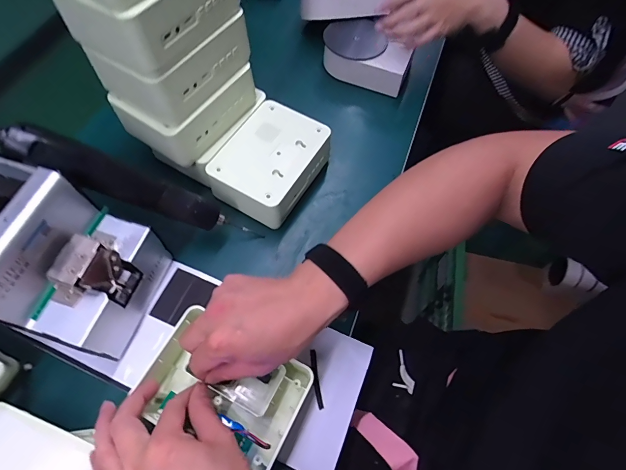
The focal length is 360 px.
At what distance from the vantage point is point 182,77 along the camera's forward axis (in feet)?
1.18

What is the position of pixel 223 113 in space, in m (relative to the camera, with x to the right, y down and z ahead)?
(-0.107, -0.145, 0.431)

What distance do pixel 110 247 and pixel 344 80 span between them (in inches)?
16.52

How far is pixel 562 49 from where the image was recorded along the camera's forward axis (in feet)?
1.76

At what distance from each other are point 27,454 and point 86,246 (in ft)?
0.62

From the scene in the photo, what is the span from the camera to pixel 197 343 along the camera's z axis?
0.31 m

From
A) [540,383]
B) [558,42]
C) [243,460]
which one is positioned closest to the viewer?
[243,460]

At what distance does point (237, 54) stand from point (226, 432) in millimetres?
380

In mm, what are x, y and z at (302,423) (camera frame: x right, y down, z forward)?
(-11, 188, 362)

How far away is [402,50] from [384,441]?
526 mm

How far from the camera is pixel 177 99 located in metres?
0.36

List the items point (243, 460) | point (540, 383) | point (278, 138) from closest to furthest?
point (243, 460) → point (540, 383) → point (278, 138)

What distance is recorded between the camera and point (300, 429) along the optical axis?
14.14 inches

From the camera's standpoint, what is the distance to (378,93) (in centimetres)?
56.6

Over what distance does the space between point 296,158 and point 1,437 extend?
392 mm

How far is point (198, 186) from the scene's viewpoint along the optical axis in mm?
472

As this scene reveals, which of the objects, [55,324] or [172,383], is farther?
[172,383]

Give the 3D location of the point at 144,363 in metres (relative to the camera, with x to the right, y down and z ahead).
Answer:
(-0.178, 0.135, 0.381)

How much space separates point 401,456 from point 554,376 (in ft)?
0.59

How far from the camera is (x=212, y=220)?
0.41 meters

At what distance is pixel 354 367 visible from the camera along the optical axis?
1.265ft

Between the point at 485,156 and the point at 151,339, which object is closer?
the point at 485,156

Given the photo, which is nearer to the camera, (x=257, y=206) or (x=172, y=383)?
(x=172, y=383)
